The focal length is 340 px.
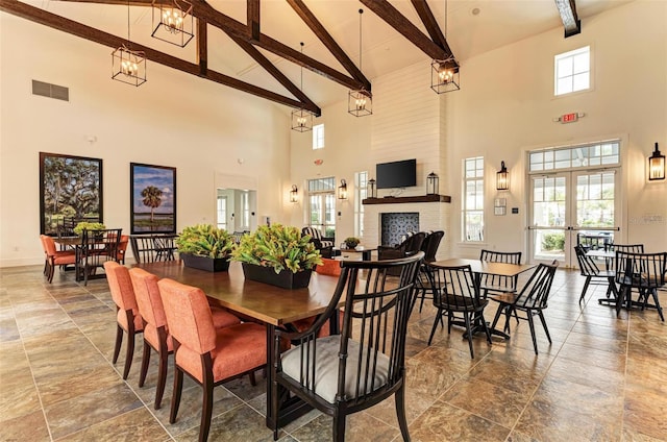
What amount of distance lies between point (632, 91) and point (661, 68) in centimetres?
50

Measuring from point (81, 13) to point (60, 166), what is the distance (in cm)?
343

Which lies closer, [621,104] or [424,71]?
[621,104]

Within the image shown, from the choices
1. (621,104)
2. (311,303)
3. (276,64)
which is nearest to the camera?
(311,303)

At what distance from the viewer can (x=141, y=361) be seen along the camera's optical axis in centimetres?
274

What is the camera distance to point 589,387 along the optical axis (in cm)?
233

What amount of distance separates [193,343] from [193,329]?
82mm

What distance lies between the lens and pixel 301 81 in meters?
10.7

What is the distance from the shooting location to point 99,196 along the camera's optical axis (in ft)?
27.8

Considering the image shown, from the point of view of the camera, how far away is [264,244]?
2.10 meters

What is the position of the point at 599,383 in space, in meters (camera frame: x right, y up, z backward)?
(1.90, -1.15, -2.39)

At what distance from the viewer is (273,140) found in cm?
1224

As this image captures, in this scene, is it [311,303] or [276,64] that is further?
[276,64]

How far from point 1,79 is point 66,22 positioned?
2231 mm

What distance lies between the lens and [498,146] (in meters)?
8.00

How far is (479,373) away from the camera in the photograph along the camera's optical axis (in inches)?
100.0

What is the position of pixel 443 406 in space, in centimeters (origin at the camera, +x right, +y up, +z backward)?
(69, -116, -211)

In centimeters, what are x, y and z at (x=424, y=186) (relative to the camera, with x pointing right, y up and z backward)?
(241, 92, -889)

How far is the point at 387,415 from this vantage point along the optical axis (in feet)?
6.60

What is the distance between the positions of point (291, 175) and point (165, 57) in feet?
19.3

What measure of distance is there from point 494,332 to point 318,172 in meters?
9.22

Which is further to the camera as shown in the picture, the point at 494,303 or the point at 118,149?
the point at 118,149

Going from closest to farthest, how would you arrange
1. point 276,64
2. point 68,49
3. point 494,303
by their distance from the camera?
1. point 494,303
2. point 68,49
3. point 276,64
